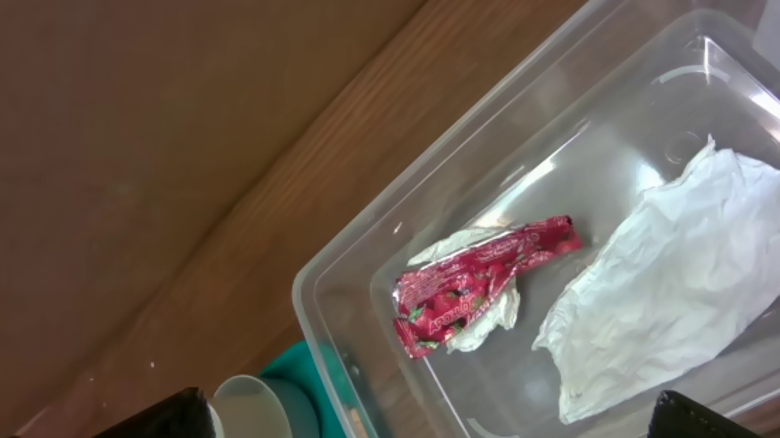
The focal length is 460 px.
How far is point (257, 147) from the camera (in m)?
0.458
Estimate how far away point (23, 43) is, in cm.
28.1
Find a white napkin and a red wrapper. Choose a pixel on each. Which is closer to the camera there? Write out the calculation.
White napkin: pixel (687, 277), depth ≈ 26.7 cm
Red wrapper: pixel (482, 277), depth ≈ 30.9 cm
Compare the depths: 26.7 < 30.9
Closer: white napkin
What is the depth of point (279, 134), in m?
0.456
